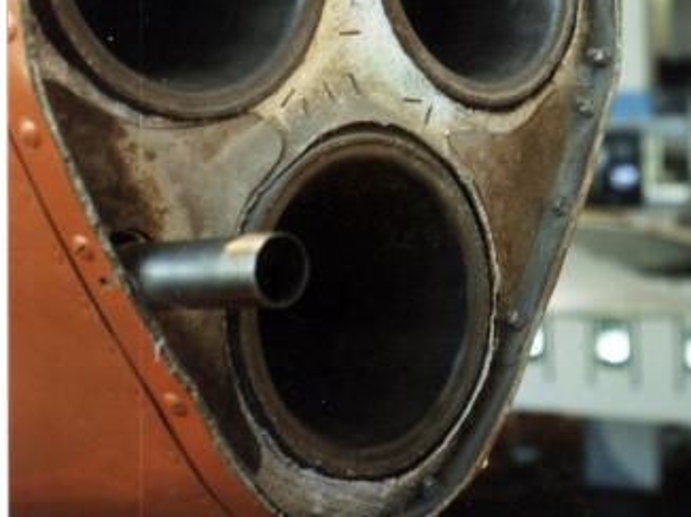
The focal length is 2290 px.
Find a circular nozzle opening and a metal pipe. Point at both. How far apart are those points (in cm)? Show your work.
Circular nozzle opening: at (371, 312), depth: about 108.6 cm
Metal pipe: at (221, 272), depth: about 87.1 cm
Gap in the image plane: about 7.1 cm
Depth gap = 108.6 - 87.1 = 21.5 cm
Total distance = sqrt(gap in the image plane^2 + depth gap^2) = sqrt(7.1^2 + 21.5^2) = 22.6 cm
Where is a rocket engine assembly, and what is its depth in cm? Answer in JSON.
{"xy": [280, 22], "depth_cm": 99.6}
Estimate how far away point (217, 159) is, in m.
0.940
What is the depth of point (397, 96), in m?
1.018
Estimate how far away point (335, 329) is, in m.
1.081
